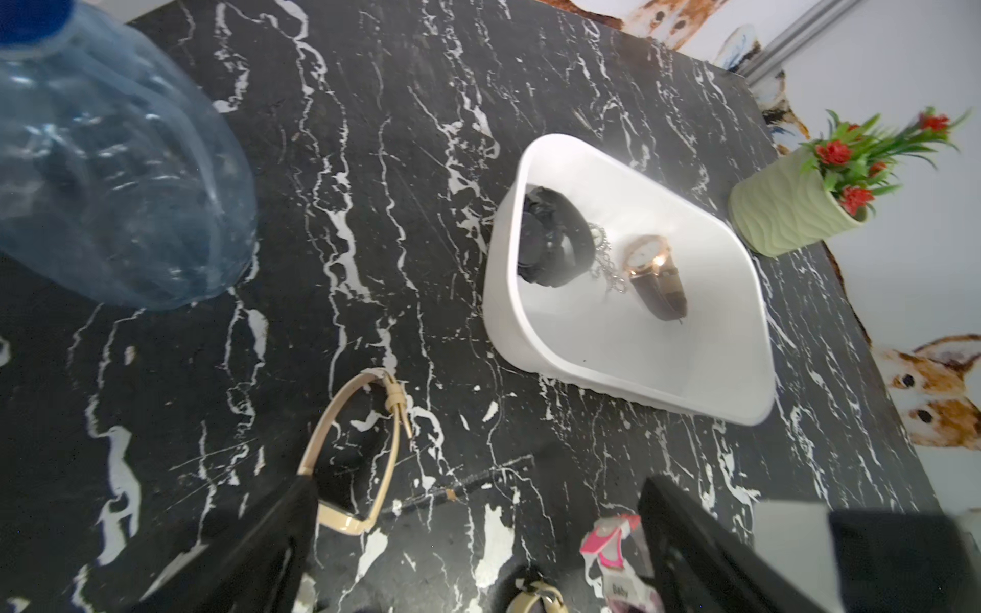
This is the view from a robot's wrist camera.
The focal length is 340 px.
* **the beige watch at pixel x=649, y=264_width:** 4.3 centimetres
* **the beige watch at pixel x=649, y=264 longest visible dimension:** 7.6 centimetres
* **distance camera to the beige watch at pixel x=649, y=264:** 30.4 centimetres
